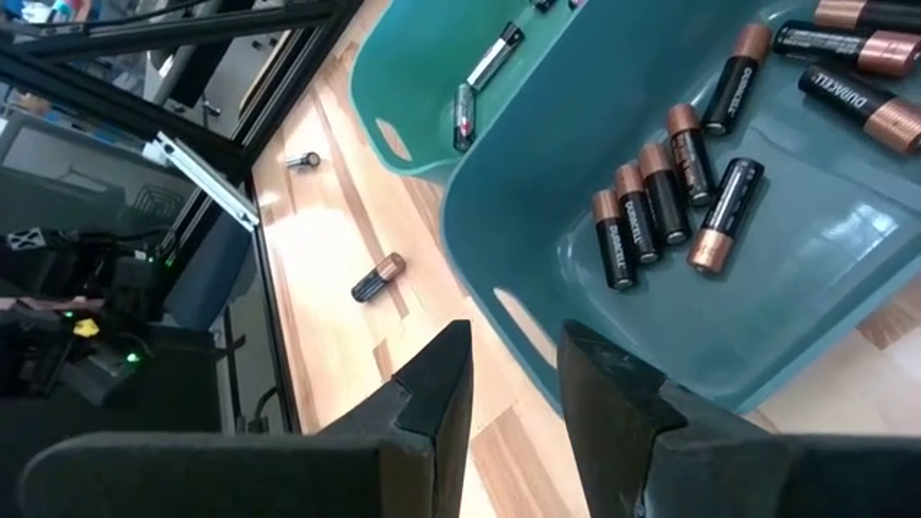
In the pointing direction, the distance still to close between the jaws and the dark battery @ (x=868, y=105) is 3 inches.
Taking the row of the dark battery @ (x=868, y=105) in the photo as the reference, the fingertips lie below it.
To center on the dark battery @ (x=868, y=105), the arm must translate right.
